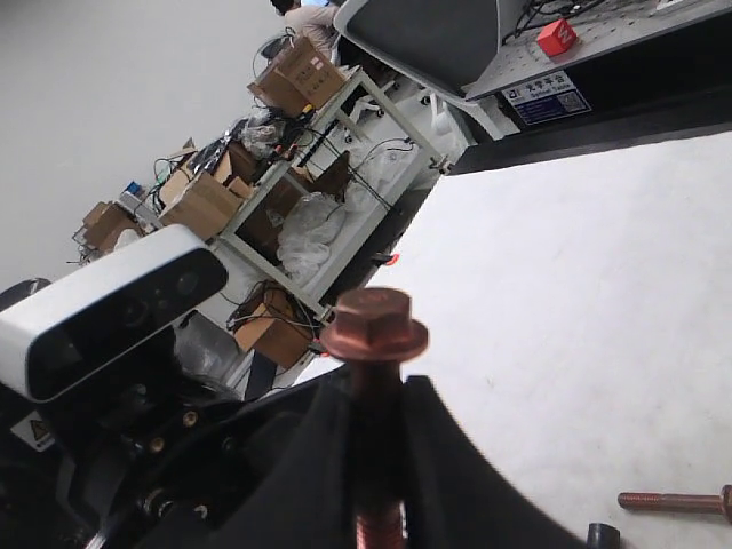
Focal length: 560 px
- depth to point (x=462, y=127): 1.72 metres
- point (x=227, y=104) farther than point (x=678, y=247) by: 3.91 metres
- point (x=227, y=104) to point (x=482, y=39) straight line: 3.39 metres
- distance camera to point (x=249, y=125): 3.00 metres
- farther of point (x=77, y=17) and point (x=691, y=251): point (x=77, y=17)
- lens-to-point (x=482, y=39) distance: 1.33 metres
